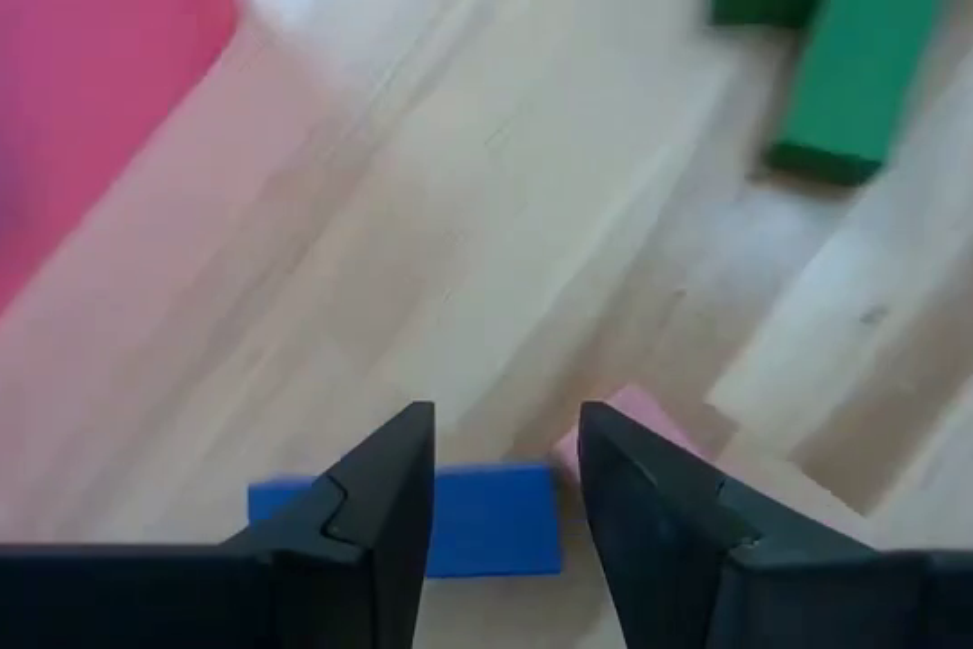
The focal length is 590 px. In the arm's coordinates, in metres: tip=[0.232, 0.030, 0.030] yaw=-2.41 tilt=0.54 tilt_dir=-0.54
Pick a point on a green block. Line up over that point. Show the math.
Green block: at (871, 36)
Spot straight below the gripper: (528, 429)
Offset right in the image: about 0.082 m
Offset up in the image: about 0.089 m
Image right, in the arm's axes = (cos(yaw), sin(yaw)) = (cos(-2.41), sin(-2.41)) = (-0.744, -0.668)
Image up, in the arm's axes = (-sin(yaw), cos(yaw)) = (0.668, -0.744)
Move = offset right * image right + offset up * image up = 0.082 * (-0.744, -0.668) + 0.089 * (0.668, -0.744) = (-0.002, -0.121) m
New position = tip + move = (0.232, 0.030) + (-0.002, -0.121) = (0.230, -0.091) m
Length of the move = sqrt((-0.002)^2 + (-0.121)^2) = 0.121 m
Lined up to begin with (within 0.02 m)? 0.121 >= 0.02, so no
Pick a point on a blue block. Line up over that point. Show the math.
Blue block: at (494, 514)
Spot straight below the gripper: (528, 429)
Offset right in the image: about -0.006 m
Offset up in the image: about -0.019 m
Image right, in the arm's axes = (cos(yaw), sin(yaw)) = (cos(-2.41), sin(-2.41)) = (-0.744, -0.668)
Image up, in the arm's axes = (-sin(yaw), cos(yaw)) = (0.668, -0.744)
Move = offset right * image right + offset up * image up = -0.006 * (-0.744, -0.668) + (-0.019) * (0.668, -0.744) = (-0.008, 0.018) m
New position = tip + move = (0.232, 0.030) + (-0.008, 0.018) = (0.224, 0.048) m
Length of the move = sqrt((-0.008)^2 + 0.018^2) = 0.01970 m
Lined up to begin with (within 0.02 m)? 0.01970 < 0.02, so yes
